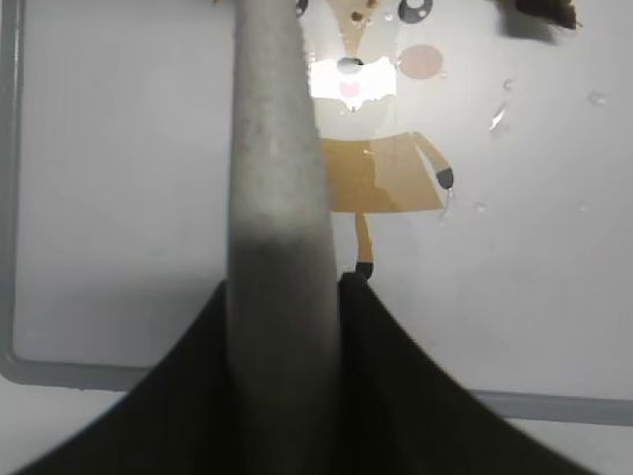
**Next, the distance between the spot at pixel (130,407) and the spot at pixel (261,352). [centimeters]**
Approx. 2.0 cm

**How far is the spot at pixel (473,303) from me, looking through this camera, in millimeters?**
Approx. 185 mm

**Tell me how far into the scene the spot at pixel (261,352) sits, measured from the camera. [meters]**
Approx. 0.087 m

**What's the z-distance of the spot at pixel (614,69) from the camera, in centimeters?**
Approx. 17.6 cm

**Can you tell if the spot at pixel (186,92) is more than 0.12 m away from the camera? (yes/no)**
Yes

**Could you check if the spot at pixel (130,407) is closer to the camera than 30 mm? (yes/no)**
No

